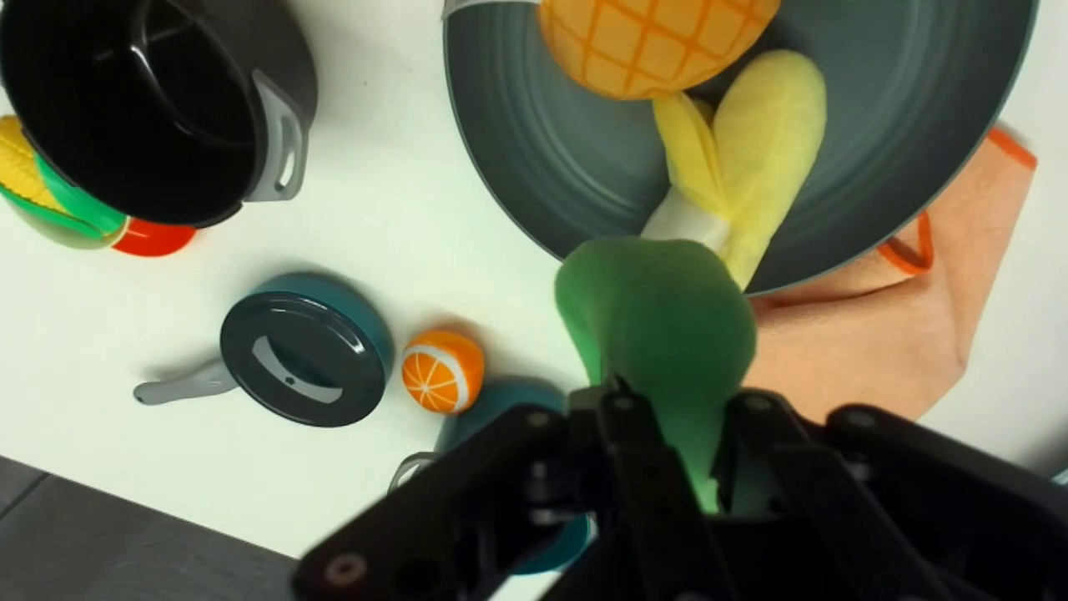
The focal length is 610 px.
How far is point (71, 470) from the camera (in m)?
0.55
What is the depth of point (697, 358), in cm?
14.6
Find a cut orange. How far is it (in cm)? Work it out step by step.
Location: (441, 369)
Edges: (438, 413), (447, 330)
Span in the image = sqrt((447 - 438)^2 + (413 - 330)^2) = 83 px
Real span: about 5.4 cm
Depth = focal length * real span / span in the image = 610 * 5.4 / 83 = 39.7 cm
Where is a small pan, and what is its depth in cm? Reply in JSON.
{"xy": [293, 367], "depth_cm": 40.4}
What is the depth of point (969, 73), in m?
0.28
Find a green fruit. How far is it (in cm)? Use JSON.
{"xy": [656, 325], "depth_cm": 15.4}
